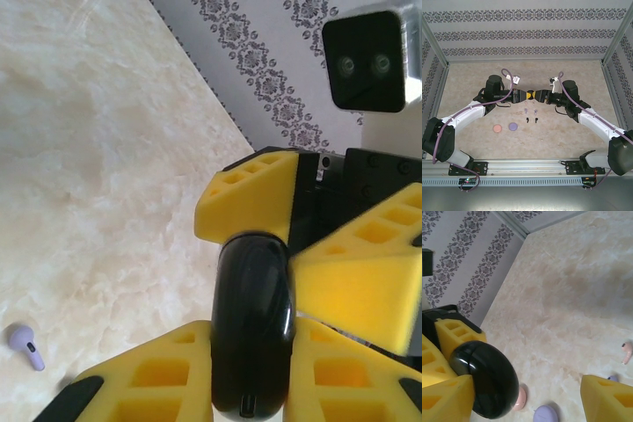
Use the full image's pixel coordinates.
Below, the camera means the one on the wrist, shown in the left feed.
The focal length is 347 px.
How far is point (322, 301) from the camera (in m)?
0.10
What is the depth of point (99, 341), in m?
0.28
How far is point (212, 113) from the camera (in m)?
0.59
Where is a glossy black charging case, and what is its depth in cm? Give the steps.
Pixel: (251, 325)
Edges: (211, 325), (293, 325)
Size in the image = 293 − 211 = 82 px
Physical size ≈ 1.9 cm
Distance = focal length × physical size / size in the image = 347 × 1.9 / 82 = 8.0 cm
